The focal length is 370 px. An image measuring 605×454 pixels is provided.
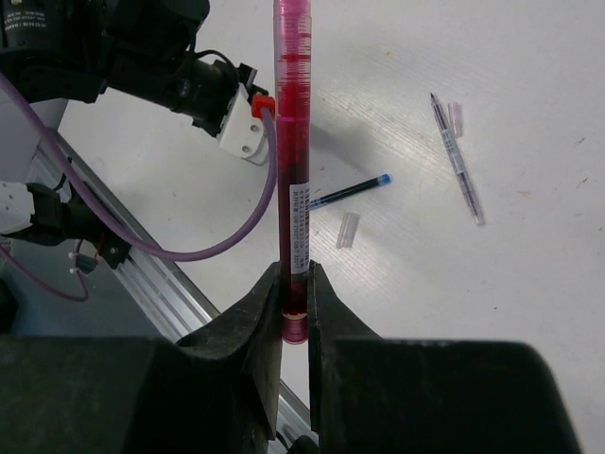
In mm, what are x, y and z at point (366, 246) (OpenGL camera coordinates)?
(64, -24, -423)

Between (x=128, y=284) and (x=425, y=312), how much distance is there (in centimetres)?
49.3

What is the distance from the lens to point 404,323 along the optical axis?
0.398 metres

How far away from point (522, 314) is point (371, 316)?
0.492ft

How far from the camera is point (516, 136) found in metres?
0.353

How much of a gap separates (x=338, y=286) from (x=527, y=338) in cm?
19.6

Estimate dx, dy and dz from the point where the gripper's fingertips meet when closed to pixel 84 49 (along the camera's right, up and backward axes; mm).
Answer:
(-173, 157, -142)

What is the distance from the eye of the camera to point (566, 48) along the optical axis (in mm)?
337

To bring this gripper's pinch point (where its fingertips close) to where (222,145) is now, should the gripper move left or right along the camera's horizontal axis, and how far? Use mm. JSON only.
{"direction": "left", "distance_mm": 72}

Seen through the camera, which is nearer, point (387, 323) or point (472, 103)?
point (472, 103)

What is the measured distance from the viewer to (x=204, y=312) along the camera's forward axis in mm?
538

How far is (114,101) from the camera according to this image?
0.677 meters

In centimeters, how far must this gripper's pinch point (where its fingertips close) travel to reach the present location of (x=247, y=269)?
36.8

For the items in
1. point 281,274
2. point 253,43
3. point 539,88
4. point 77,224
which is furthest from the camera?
point 77,224

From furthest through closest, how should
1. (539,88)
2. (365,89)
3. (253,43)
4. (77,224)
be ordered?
(77,224) → (253,43) → (365,89) → (539,88)

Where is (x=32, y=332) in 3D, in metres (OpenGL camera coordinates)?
(-0.587, -0.228, -0.779)

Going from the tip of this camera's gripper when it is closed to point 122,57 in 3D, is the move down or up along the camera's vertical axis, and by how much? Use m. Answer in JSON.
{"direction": "up", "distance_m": 0.158}

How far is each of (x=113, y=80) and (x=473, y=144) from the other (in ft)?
1.120

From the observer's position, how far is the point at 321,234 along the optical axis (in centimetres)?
45.2

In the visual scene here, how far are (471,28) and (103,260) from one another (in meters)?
0.665

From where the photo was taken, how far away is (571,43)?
1.099 feet

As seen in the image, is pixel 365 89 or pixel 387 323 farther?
pixel 365 89

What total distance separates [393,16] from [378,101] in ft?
0.322

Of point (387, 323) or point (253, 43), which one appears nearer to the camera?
point (387, 323)

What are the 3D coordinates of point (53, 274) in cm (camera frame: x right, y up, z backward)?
(-52.1, -10.1, -74.8)

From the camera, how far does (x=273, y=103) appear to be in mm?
316

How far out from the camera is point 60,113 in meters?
0.786
